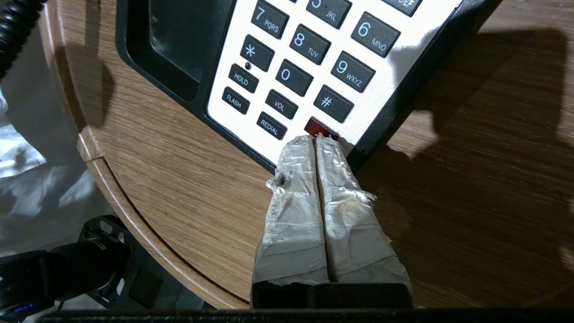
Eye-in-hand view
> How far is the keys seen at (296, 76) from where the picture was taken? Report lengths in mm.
114
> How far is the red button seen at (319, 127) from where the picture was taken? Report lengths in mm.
117
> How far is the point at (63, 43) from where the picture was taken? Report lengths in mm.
210
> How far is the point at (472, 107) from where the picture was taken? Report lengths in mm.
115
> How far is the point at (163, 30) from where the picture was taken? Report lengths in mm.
147
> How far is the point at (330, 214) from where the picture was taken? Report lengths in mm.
84
